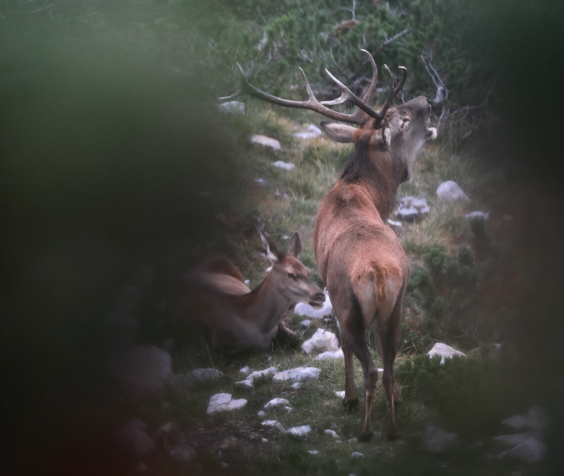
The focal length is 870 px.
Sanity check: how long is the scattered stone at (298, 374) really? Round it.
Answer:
21 centimetres
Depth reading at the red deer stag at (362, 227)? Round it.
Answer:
382 centimetres
